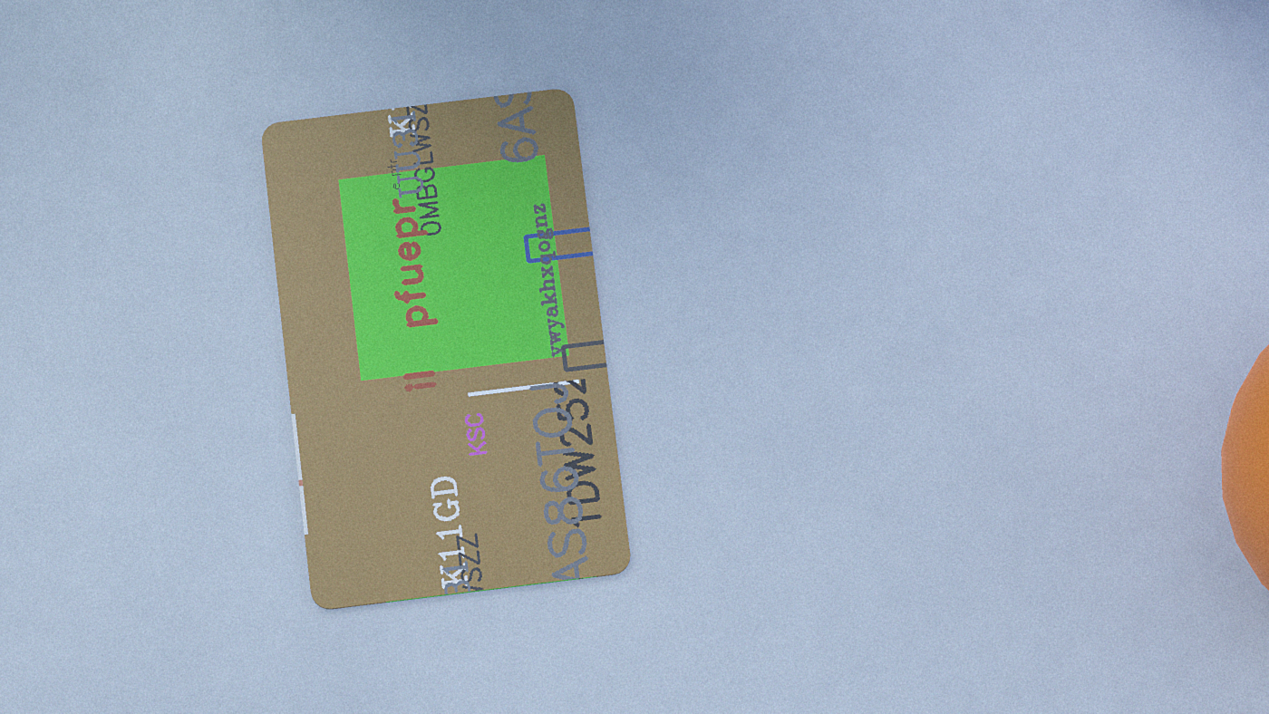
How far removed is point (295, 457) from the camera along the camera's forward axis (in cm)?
88.7

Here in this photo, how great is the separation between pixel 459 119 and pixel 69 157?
0.067 meters

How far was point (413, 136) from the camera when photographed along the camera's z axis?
90.0 cm

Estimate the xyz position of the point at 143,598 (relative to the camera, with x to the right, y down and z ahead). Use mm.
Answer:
(-82, 41, 881)

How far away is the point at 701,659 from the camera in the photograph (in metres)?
0.877

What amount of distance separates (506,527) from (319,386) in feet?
0.132

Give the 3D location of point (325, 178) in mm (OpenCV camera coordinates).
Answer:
(-53, -30, 898)

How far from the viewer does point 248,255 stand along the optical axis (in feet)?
2.939

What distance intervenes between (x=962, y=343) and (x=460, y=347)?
8.5cm

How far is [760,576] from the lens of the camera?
2.888 ft

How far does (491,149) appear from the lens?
2.950 ft

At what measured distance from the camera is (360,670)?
2.877ft

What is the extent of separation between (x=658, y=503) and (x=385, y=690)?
5.6 cm

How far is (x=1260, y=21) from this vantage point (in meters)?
0.904

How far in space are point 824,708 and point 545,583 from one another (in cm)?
5.1

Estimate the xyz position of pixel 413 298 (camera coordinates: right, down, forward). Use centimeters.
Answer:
(-3.8, -1.0, 89.3)

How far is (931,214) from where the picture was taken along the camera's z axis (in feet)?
2.940

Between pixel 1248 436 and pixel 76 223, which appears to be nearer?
pixel 1248 436

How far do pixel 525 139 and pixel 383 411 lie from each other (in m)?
0.054
